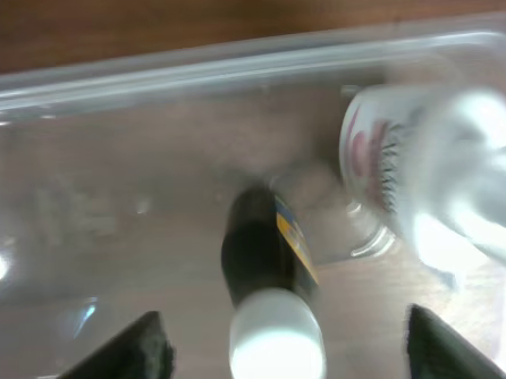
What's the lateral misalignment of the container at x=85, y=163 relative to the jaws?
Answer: left by 0.106 meters
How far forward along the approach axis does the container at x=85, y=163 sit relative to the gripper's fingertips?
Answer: ~0.126 meters
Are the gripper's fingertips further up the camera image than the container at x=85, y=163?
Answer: no
